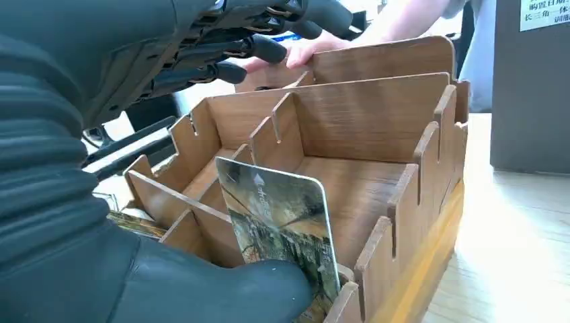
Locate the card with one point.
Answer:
(286, 233)

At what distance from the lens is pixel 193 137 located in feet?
0.79

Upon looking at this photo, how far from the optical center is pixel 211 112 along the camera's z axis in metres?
0.24

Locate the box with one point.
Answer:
(376, 134)
